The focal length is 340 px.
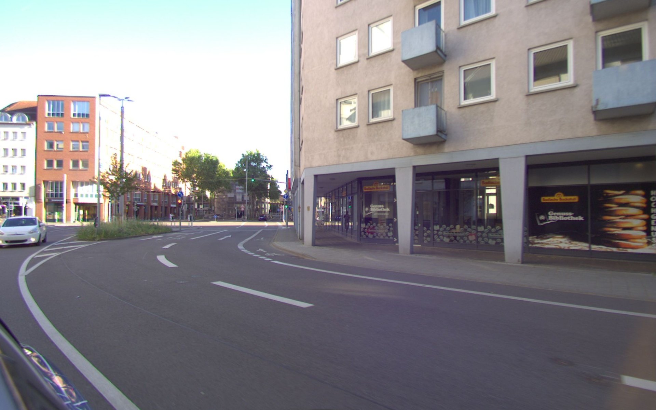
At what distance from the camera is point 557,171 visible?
12.7m

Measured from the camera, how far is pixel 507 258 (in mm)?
11804

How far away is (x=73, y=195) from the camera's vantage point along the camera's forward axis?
61656mm

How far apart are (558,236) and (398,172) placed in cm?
632

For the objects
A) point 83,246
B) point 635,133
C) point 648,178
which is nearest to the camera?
point 635,133

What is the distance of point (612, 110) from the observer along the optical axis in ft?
29.7

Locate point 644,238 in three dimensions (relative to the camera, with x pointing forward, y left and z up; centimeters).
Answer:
(1120, -1058, -112)

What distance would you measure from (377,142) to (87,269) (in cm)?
1087

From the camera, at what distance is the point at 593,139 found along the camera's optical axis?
31.9 ft

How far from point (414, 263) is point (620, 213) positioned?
7296 mm

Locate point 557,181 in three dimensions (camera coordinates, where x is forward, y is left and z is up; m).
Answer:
(12.72, -8.76, 0.81)

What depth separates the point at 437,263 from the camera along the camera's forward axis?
442 inches

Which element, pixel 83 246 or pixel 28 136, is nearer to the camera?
pixel 83 246

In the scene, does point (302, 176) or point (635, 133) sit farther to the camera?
point (302, 176)

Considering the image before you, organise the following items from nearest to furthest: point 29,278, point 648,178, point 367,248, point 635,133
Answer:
point 29,278 < point 635,133 < point 648,178 < point 367,248

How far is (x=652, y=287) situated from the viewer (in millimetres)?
7523

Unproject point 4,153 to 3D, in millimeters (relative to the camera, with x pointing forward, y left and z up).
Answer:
(60160, 56203, 8646)

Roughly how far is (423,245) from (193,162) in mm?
69602

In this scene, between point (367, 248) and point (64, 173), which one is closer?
point (367, 248)

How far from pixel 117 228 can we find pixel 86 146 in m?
49.3

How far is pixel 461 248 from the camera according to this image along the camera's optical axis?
1481 centimetres

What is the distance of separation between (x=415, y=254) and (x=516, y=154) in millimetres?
4869

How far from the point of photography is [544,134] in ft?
34.5
